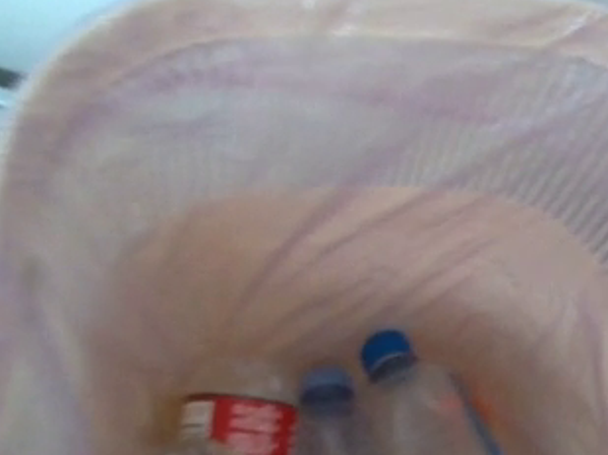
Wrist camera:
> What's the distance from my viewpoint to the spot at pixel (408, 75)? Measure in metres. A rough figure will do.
0.28 m.
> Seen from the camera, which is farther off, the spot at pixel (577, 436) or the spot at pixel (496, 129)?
The spot at pixel (577, 436).
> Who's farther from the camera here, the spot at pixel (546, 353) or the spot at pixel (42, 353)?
The spot at pixel (546, 353).
